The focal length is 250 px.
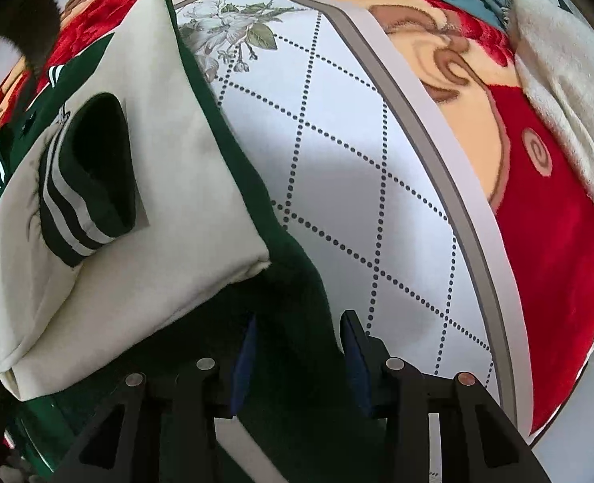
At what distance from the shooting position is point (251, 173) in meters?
0.114

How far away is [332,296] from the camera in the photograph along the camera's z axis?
117 mm

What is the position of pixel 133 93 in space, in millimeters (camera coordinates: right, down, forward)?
(-101, -93, 106)

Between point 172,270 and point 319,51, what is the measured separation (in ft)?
0.522

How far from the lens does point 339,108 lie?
0.402 feet

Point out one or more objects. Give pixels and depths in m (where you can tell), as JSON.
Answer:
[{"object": "cream sleeve", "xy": [153, 182], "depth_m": 0.104}, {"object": "red patterned blanket", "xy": [560, 262]}, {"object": "mat", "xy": [340, 182], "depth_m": 0.120}, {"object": "jacket", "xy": [293, 302], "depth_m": 0.111}]

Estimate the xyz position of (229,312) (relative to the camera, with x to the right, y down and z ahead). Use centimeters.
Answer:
(-3.1, 3.2, 10.8)

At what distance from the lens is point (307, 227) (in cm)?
11.8

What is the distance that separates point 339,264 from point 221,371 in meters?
0.074

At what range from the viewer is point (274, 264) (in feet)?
0.360

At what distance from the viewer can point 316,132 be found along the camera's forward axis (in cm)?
12.1

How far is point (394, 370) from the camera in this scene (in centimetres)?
6.5

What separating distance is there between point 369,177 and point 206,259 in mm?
90

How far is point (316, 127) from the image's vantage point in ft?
0.399

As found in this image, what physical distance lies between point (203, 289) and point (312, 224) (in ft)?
0.195
